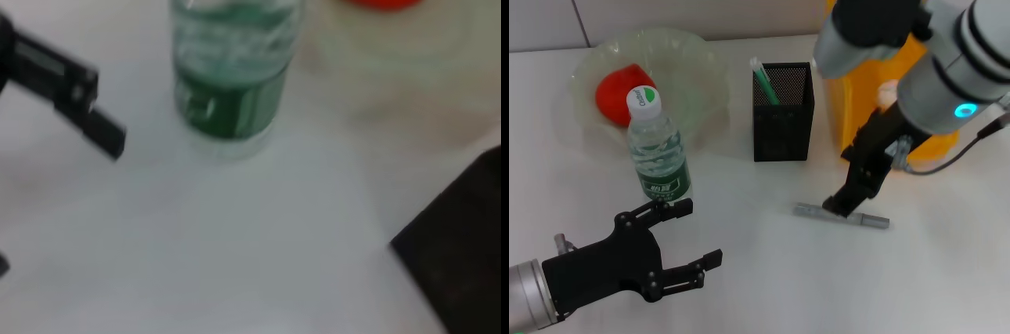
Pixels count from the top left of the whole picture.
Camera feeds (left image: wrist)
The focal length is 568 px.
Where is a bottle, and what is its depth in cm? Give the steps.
Position in the image: (236, 75)
Edge pixels: (174, 70), (286, 70)
Size in pixels = 286 - 174 = 112 px
Real size ≈ 5.3 cm
Depth = focal length * real size / size in pixels = 568 * 5.3 / 112 = 26.9 cm
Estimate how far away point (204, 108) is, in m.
0.28
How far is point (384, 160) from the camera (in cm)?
34.5
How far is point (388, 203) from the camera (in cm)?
33.4
